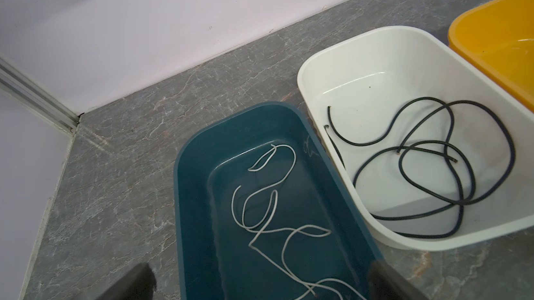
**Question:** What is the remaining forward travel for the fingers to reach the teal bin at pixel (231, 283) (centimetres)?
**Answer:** ~9.2 centimetres

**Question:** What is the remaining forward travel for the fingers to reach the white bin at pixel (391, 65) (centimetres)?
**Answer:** ~26.5 centimetres

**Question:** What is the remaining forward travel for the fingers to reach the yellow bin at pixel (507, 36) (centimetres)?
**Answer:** ~25.5 centimetres

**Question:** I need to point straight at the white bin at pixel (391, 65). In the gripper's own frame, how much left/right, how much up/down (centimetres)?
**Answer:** right by 19.5 centimetres, then up by 5.2 centimetres

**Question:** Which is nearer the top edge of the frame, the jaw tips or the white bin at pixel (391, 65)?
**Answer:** the white bin at pixel (391, 65)

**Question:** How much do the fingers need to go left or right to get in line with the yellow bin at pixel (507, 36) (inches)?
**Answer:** right by 13.2 inches

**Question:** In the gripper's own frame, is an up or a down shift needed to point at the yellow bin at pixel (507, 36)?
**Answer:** up

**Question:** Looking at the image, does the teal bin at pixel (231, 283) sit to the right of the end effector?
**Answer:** no

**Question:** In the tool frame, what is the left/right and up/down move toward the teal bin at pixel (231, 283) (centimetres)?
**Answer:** left by 2.5 centimetres, then down by 13.9 centimetres

